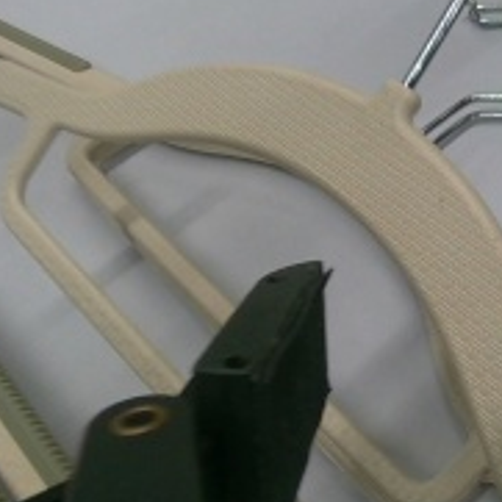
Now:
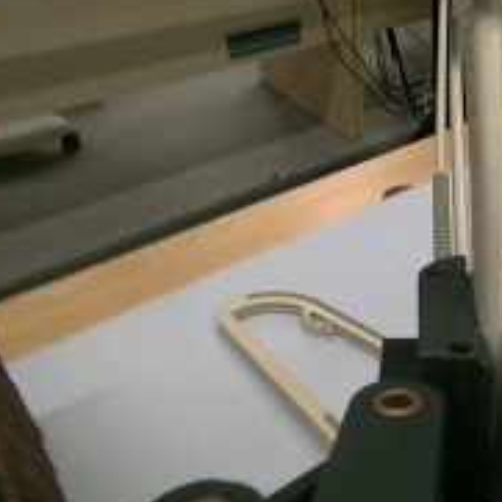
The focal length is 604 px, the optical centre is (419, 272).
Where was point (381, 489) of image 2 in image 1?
on the gripper
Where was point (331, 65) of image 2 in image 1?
out of view
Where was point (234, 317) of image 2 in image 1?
out of view
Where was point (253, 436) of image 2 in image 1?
out of view
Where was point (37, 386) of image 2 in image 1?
out of view
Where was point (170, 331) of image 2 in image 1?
out of view
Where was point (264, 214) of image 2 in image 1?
out of view
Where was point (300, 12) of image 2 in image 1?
out of view
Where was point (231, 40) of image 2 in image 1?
out of view
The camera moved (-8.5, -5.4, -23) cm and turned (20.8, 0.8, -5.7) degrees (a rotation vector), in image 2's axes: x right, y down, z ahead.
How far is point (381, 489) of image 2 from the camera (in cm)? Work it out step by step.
Same point in image 1: it moves with the camera, so can't triangulate
Depth by eye ≈ 5.7 cm
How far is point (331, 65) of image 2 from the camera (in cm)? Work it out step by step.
Same point in image 1: out of view, so can't triangulate
Depth by eye ≈ 180.2 cm
